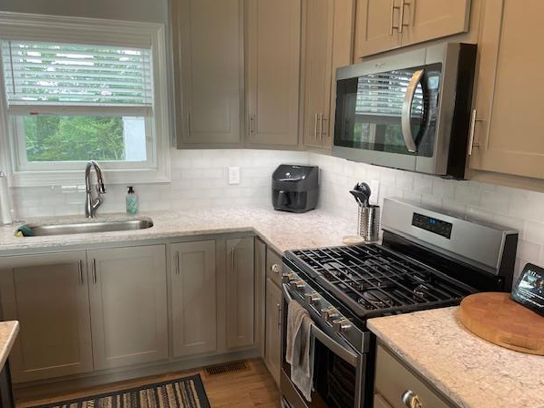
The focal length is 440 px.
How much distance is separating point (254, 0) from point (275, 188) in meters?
1.18

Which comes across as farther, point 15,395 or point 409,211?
point 15,395

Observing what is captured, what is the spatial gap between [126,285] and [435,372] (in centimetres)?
183

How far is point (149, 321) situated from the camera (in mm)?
2547

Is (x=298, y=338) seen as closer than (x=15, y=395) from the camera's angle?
Yes

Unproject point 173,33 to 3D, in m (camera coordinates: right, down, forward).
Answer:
(-0.58, -1.00, 2.57)

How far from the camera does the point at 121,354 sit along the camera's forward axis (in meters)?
2.53

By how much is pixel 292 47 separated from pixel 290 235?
1101 mm

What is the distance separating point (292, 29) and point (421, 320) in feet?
6.02

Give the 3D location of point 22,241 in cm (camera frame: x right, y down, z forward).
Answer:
(-129, 19, 226)

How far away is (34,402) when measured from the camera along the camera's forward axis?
2.43 m

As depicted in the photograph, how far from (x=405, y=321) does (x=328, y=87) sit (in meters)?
1.33

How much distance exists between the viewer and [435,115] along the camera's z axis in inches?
54.5

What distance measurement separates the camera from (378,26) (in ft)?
5.86

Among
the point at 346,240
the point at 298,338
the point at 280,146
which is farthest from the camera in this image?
the point at 280,146

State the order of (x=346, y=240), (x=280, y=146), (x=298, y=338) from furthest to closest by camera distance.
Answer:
(x=280, y=146) > (x=346, y=240) > (x=298, y=338)

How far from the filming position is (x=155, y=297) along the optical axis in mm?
2532

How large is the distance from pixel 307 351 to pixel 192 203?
158cm

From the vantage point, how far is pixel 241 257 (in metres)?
2.63

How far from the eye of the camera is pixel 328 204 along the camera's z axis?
9.86ft

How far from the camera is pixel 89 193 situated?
2.76 metres

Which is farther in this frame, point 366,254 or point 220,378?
point 220,378

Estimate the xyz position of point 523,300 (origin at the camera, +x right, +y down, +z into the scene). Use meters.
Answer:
(0.80, 0.30, 1.38)
